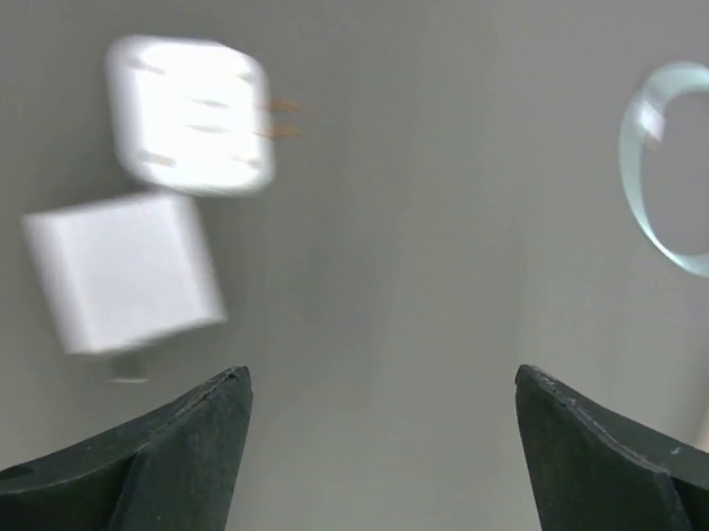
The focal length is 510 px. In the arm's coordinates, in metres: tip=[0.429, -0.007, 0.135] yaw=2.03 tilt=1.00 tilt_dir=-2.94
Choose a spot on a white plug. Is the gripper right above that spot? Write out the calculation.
White plug: at (187, 96)
Where the gripper would land: (297, 368)
Gap right in the picture ~ -0.056 m
Gap up in the picture ~ 0.119 m
Picture right, in the arm's axes = (cos(yaw), sin(yaw)) = (cos(2.03), sin(2.03)) = (-0.443, 0.896)
Picture up, in the arm's axes = (-sin(yaw), cos(yaw)) = (-0.896, -0.443)
Move = gap right * picture right + gap up * picture up = -0.056 * (-0.443, 0.896) + 0.119 * (-0.896, -0.443) = (-0.082, -0.103) m
Goal = tip + move = (0.429, -0.007) + (-0.082, -0.103) = (0.347, -0.110) m
Distance to move = sqrt((-0.082)**2 + (-0.103)**2) = 0.132 m
Lined up (within 0.02 m)? 0.132 >= 0.02, so no
